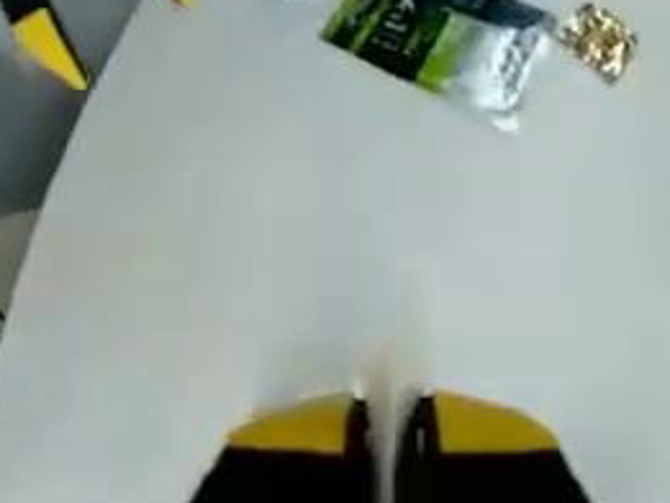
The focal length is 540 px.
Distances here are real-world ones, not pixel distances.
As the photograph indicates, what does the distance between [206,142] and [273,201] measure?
2.50 inches

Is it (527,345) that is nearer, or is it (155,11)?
(527,345)

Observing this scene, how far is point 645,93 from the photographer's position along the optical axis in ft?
1.207

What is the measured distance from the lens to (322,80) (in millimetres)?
366

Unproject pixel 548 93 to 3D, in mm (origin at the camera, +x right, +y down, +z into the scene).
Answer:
(159, -115, 366)

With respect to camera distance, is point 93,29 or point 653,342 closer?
point 653,342

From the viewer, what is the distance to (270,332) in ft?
1.104

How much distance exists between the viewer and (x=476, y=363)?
0.333 m

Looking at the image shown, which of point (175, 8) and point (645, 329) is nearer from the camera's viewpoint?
point (645, 329)

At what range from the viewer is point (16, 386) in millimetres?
327

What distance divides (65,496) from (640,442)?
399 mm

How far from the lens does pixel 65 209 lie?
34.8cm

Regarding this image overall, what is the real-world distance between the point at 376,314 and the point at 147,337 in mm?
149

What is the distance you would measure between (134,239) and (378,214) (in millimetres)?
164

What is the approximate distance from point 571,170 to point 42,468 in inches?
17.09

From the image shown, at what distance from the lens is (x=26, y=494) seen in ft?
1.031

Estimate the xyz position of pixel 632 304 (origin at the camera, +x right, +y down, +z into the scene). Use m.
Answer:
(0.208, 0.044, 0.340)

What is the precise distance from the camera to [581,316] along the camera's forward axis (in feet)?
1.111

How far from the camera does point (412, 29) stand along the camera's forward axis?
37.1 centimetres

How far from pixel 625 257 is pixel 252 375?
266mm

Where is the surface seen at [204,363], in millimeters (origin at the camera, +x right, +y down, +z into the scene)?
(-84, 73, 333)
